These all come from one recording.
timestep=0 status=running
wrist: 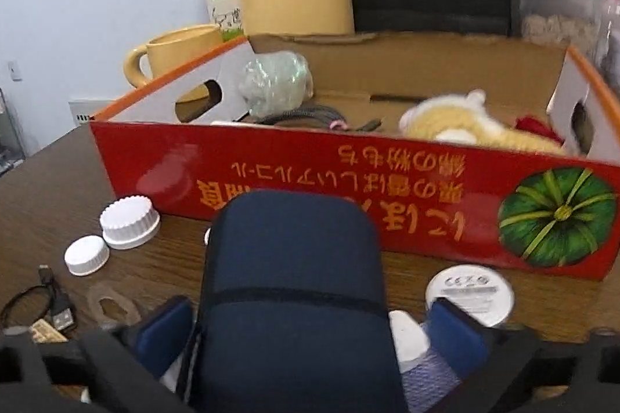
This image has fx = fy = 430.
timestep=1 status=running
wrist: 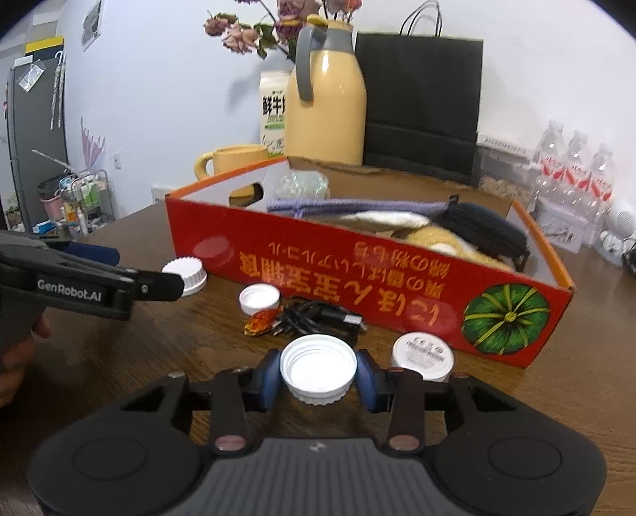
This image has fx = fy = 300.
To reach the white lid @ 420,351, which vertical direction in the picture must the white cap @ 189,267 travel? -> down
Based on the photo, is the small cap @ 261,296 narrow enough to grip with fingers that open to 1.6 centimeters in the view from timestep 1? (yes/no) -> no
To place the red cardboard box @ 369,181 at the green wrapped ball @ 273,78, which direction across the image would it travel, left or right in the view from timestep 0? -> left
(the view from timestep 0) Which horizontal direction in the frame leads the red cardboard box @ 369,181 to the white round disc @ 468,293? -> right
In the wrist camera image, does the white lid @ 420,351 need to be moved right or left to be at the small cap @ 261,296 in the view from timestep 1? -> left
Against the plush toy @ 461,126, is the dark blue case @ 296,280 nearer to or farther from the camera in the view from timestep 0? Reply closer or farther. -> closer
